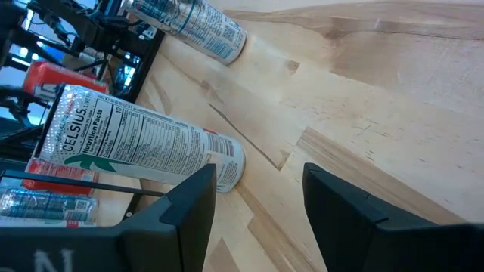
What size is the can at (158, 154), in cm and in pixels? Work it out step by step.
True size ≈ 15.5 cm
Edges: (47, 117), (237, 181)
Size in the image = √((237 − 47)² + (181 − 117)²) = 200 px
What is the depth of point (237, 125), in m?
0.273
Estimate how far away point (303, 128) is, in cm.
20.1
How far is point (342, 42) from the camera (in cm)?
19.3
